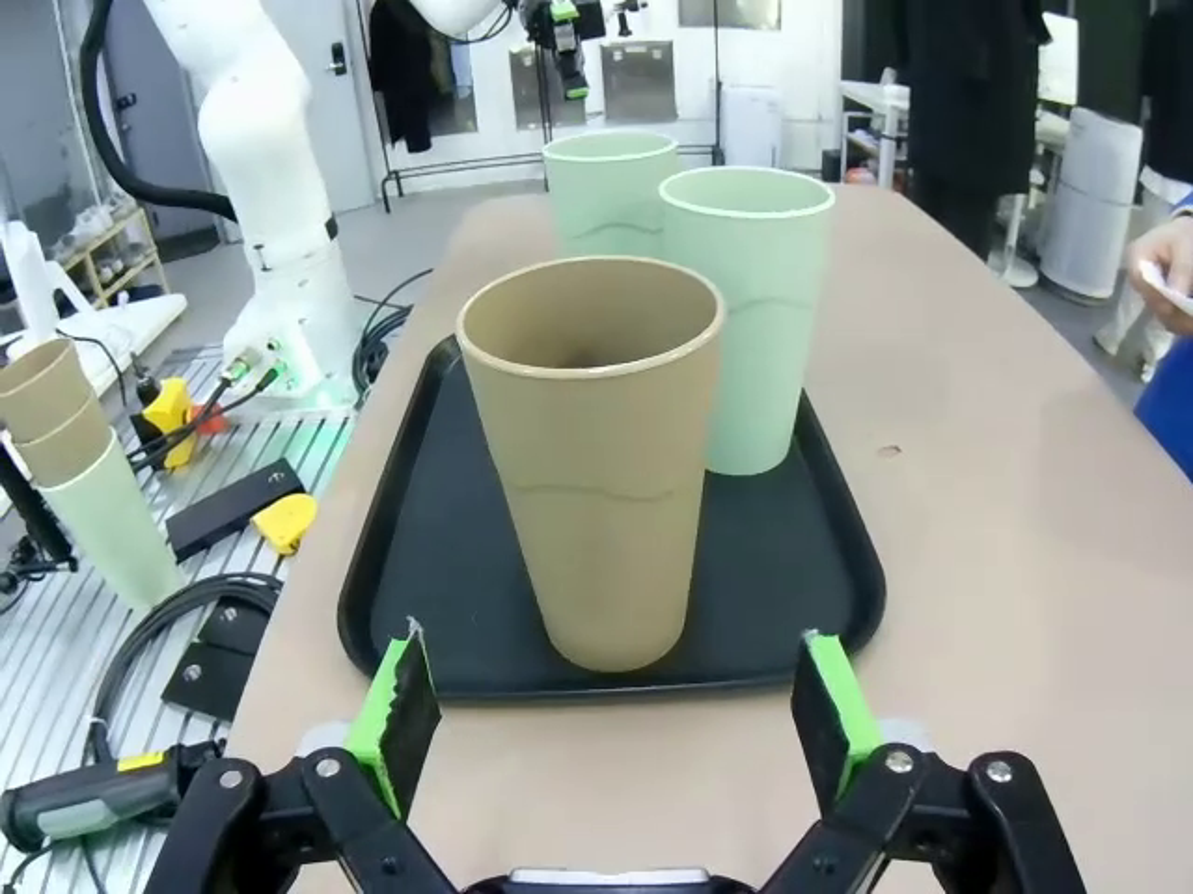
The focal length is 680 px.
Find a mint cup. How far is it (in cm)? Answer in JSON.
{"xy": [748, 228], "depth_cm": 27.7}
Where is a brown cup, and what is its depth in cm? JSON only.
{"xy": [569, 377], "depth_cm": 17.9}
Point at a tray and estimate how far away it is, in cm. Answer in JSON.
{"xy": [789, 567], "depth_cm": 32.2}
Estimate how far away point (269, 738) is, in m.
0.265
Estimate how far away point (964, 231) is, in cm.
192.9
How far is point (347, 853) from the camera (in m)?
0.072
